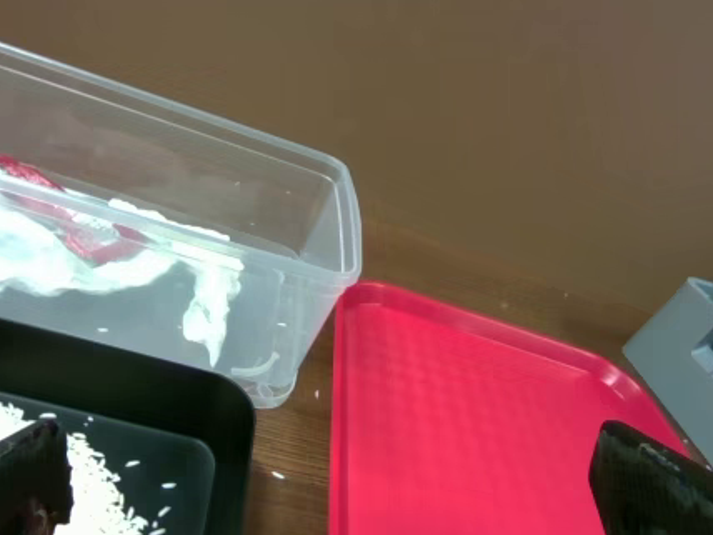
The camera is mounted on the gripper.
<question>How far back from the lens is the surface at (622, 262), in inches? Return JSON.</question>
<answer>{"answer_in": 26.7}</answer>
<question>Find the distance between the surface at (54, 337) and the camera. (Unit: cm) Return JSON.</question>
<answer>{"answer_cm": 26.0}</answer>
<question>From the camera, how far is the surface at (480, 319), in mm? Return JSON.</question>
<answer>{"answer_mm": 496}</answer>
